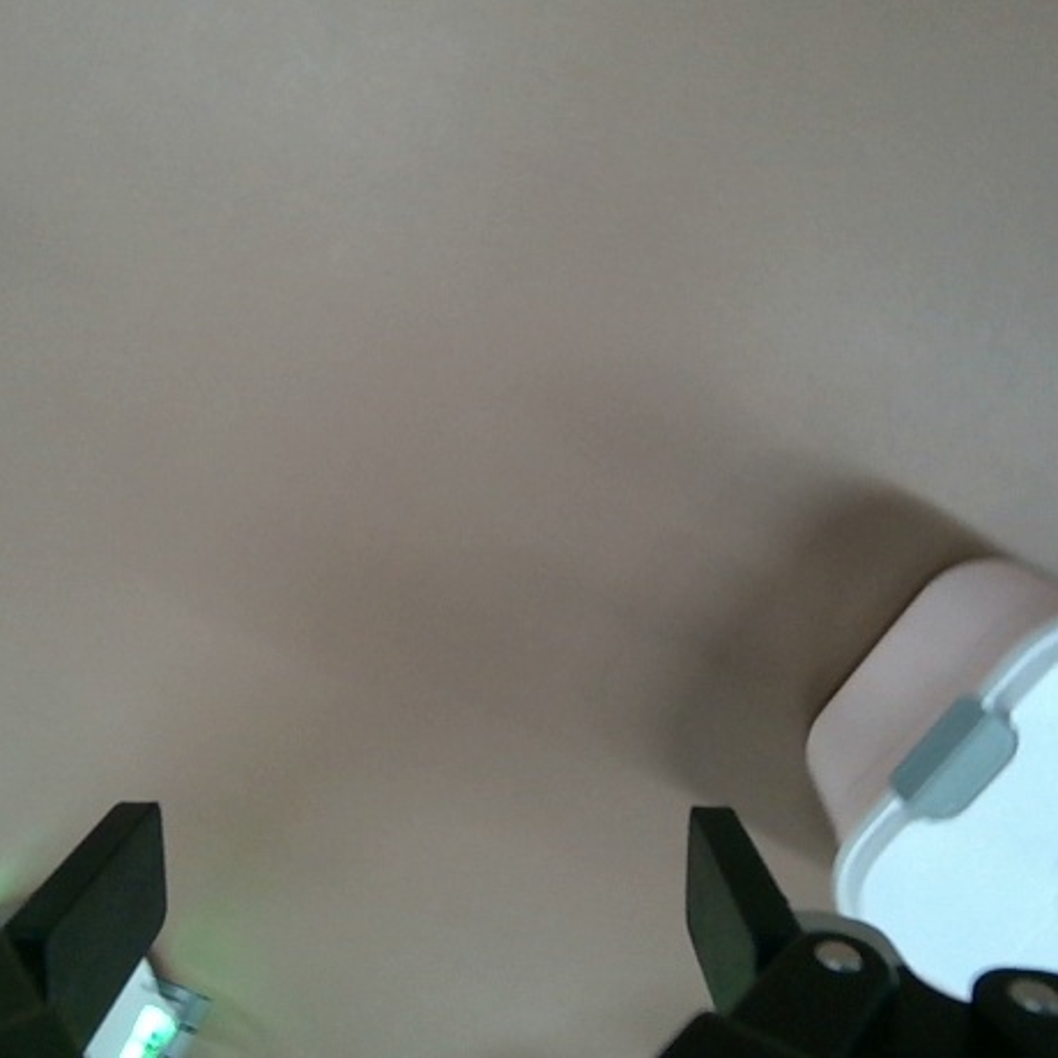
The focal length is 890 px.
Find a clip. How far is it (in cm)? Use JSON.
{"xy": [948, 760], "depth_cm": 44.4}
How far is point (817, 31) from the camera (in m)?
0.483
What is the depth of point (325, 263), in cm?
52.3
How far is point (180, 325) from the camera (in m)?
0.535
